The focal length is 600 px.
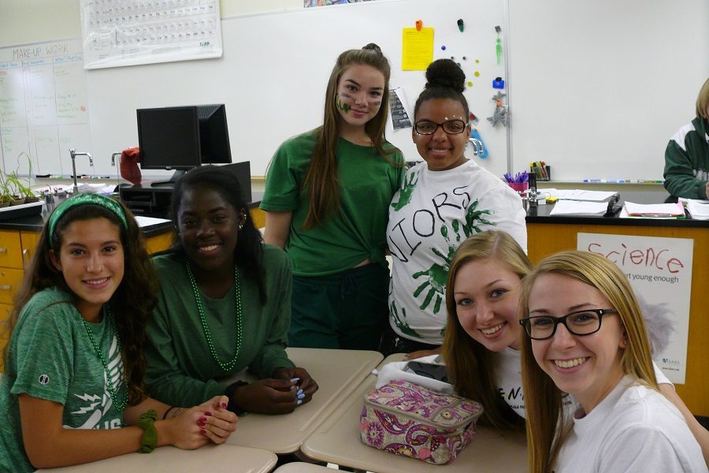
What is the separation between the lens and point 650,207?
269cm

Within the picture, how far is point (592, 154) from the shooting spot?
382 cm

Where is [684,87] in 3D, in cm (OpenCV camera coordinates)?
(195, -88, 356)

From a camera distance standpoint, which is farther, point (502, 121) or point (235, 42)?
point (235, 42)

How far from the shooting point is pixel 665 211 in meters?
2.58

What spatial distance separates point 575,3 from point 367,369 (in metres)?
3.02

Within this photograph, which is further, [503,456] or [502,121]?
[502,121]

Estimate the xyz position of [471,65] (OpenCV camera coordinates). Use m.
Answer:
(0.78, -1.14, 4.02)

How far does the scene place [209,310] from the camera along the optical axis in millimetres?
1517

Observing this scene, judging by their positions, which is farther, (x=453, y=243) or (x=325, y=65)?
(x=325, y=65)

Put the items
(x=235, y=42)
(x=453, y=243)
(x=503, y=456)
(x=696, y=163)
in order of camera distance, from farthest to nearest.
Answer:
(x=235, y=42)
(x=696, y=163)
(x=453, y=243)
(x=503, y=456)

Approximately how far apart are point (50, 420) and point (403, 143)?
3.42 m

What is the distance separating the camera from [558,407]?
1091 millimetres

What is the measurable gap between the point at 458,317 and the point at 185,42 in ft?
13.9

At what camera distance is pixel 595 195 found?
3025 millimetres

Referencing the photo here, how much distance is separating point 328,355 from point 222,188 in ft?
1.99

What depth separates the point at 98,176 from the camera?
5426mm

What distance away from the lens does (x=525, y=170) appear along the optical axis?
3.99m

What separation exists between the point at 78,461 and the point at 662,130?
11.9ft

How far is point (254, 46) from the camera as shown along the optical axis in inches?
183

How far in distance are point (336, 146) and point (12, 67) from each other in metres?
5.10

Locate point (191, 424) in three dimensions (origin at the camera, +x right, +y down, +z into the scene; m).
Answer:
(-0.34, 0.40, 1.28)

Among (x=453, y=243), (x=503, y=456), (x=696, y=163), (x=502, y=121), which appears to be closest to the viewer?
(x=503, y=456)
